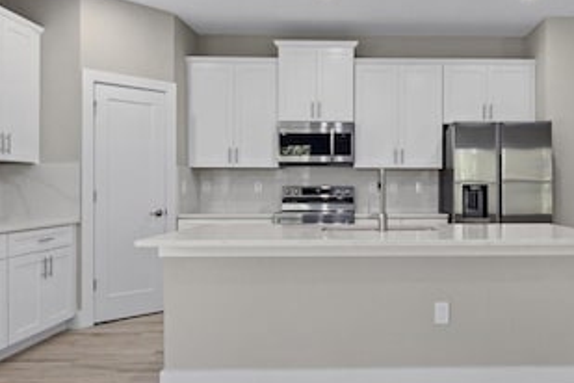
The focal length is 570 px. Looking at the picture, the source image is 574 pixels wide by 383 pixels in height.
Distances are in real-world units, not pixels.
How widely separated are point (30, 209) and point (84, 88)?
108 centimetres

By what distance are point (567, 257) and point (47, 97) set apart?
13.9 ft

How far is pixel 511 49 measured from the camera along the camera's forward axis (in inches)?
229

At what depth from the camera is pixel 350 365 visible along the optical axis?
10.4 feet

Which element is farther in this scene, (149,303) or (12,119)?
(149,303)

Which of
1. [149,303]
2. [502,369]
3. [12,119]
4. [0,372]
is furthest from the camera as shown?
[149,303]

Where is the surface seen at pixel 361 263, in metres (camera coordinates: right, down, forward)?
(0.42, 0.40, 3.16)

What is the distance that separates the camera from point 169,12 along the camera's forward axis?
5520 mm

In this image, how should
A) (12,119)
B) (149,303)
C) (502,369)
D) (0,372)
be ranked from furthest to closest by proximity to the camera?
(149,303) → (12,119) → (0,372) → (502,369)

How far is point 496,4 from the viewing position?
190 inches

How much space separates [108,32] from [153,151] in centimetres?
108

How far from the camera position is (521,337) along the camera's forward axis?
9.97ft

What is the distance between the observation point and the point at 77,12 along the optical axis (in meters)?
5.06

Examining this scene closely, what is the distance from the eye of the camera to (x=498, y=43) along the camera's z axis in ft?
19.2

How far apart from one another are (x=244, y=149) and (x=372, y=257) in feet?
9.64

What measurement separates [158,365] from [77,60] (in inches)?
105

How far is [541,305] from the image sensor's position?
3.03 meters

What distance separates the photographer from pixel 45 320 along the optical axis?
4508 mm

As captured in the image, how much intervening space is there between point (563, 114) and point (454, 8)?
1.44 metres

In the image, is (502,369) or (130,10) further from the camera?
(130,10)

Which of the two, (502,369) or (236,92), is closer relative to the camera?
(502,369)

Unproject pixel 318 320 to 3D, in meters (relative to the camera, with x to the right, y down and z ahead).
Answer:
(0.19, 0.71, 3.18)

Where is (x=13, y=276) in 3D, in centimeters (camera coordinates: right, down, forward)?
(-178, 57, 415)
